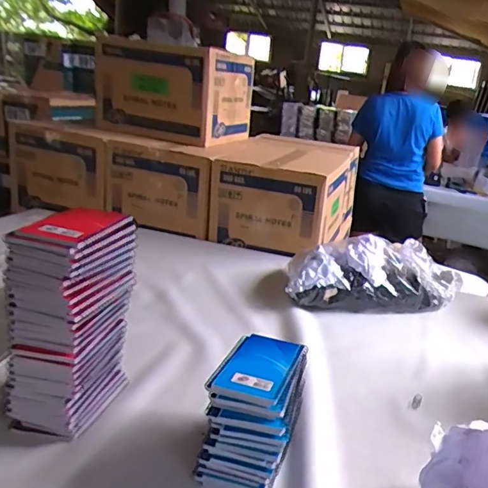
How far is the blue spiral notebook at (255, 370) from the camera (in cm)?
61.7
